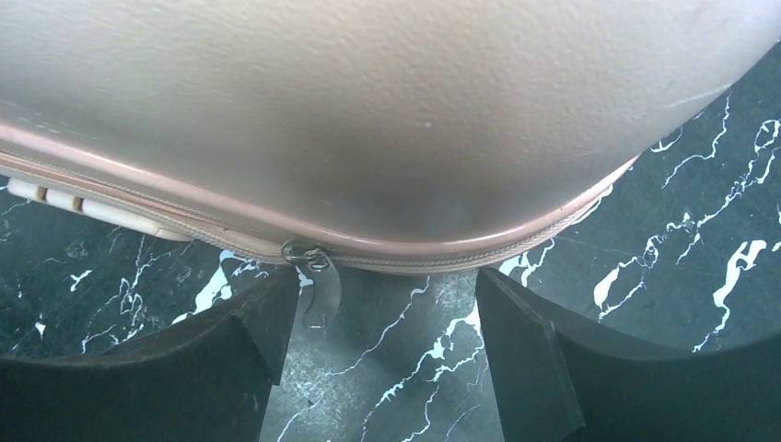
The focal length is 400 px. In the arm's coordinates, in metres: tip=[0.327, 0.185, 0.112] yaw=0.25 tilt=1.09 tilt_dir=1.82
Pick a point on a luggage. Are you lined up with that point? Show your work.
Luggage: at (402, 133)
Going straight down, the gripper lands at: (386, 276)
Offset right in the picture: about 0.005 m
Offset up in the picture: about 0.018 m
Picture right, in the arm's axes = (cos(yaw), sin(yaw)) = (cos(0.25), sin(0.25)) = (0.969, 0.247)
Picture up, in the arm's axes = (-sin(yaw), cos(yaw)) = (-0.247, 0.969)
Move = offset right * picture right + offset up * picture up = 0.005 * (0.969, 0.247) + 0.018 * (-0.247, 0.969) = (0.000, 0.019) m
Goal = tip + move = (0.327, 0.185) + (0.000, 0.019) = (0.327, 0.204) m
Distance to move = sqrt(0.000^2 + 0.019^2) = 0.019 m
Lined up (within 0.02 m)? 0.019 < 0.02, so yes
